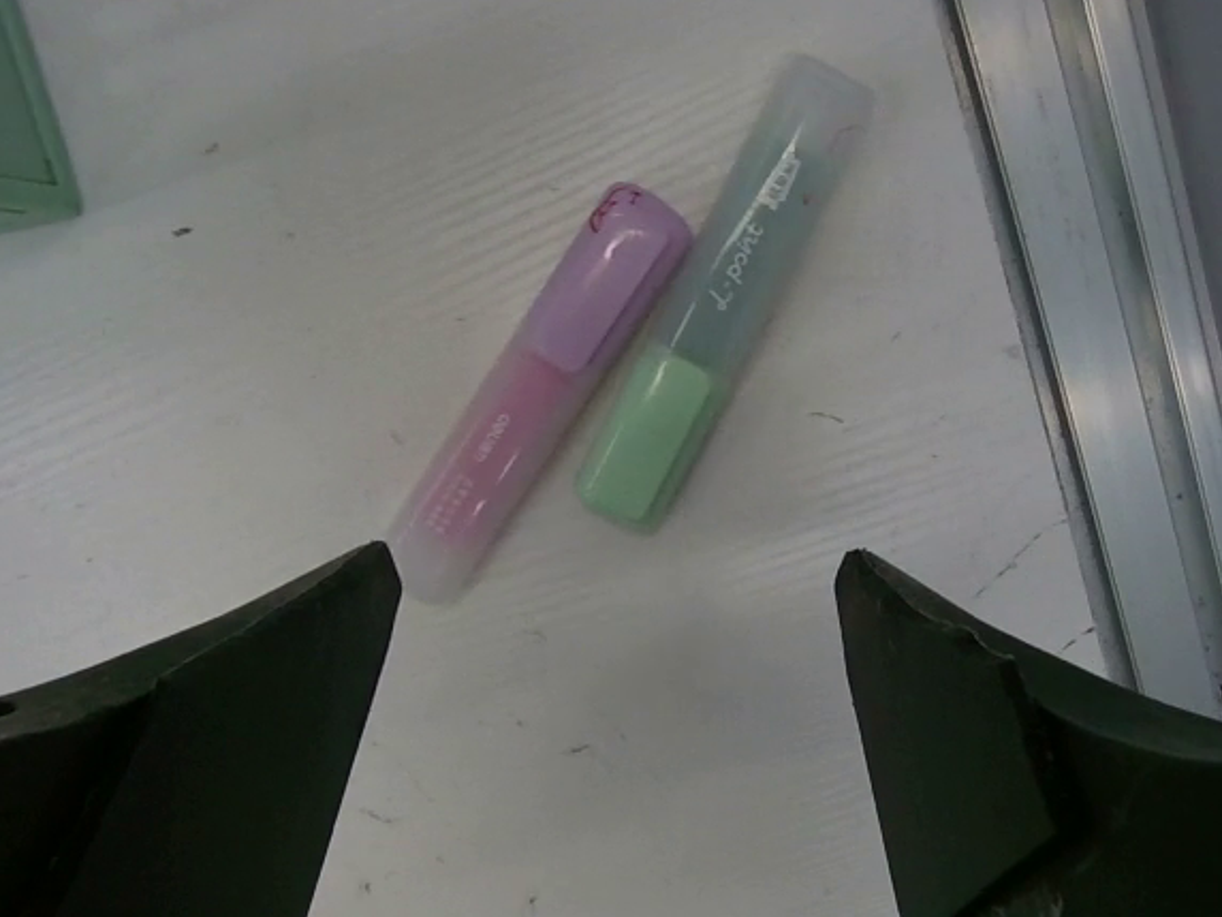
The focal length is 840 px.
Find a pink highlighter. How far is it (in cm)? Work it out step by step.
Pixel: (533, 390)
Edge pixels: (412, 588), (660, 199)
Size in pixels = sqrt((660 - 412)^2 + (588 - 199)^2) = 461 px
Actual size: about 12.2 cm
Distance from the camera = focal length * actual size / size in pixels = 840 * 12.2 / 461 = 22.2 cm
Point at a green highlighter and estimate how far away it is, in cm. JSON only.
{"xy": [703, 315], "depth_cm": 19.8}
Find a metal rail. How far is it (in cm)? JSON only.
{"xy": [1120, 315], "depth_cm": 21.6}
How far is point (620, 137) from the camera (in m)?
0.200
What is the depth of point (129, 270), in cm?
21.1
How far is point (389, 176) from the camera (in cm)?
20.4
